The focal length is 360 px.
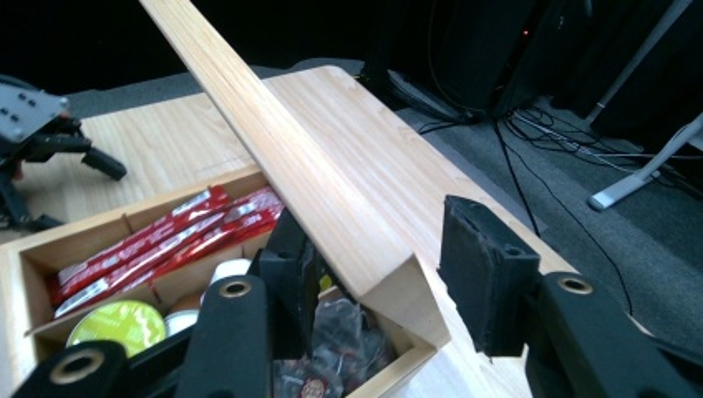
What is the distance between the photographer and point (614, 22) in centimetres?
163.3

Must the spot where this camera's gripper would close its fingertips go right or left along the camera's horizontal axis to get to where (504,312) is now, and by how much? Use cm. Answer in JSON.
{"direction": "right", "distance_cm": 2.3}

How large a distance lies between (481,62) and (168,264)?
5.055 ft

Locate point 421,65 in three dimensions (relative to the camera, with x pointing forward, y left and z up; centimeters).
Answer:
(162.0, -32.0, 60.1)

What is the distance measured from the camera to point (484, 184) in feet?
4.883

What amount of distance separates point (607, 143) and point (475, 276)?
7.156ft

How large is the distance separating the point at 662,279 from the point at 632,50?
1067 millimetres

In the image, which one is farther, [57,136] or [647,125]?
[647,125]

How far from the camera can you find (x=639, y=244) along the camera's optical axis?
1.384 meters

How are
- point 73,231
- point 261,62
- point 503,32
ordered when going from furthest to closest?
point 261,62, point 503,32, point 73,231

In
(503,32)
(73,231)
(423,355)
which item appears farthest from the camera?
(503,32)

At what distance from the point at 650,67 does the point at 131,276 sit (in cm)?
209.9

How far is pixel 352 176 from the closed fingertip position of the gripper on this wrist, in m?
0.351

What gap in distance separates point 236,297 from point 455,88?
1727 millimetres

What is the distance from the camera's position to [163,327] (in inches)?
9.68

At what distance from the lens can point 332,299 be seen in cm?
26.9

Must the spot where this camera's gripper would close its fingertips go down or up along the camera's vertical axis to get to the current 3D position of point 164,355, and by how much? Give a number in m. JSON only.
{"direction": "down", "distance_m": 0.019}

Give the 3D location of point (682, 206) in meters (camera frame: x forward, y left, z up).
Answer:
(1.580, -1.463, -0.034)

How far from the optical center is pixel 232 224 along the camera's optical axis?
30.4cm

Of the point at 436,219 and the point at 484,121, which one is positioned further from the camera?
the point at 484,121

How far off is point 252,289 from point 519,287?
0.171ft

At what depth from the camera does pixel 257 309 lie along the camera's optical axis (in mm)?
61

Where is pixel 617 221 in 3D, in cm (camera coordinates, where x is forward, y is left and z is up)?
(145.2, -108.2, -9.2)

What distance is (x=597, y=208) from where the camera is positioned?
146.9 cm

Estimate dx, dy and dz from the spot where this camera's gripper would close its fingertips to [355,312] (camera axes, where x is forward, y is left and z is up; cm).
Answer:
(15.3, 0.5, -7.7)

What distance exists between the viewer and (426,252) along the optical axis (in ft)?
1.317

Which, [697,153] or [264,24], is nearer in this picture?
[264,24]
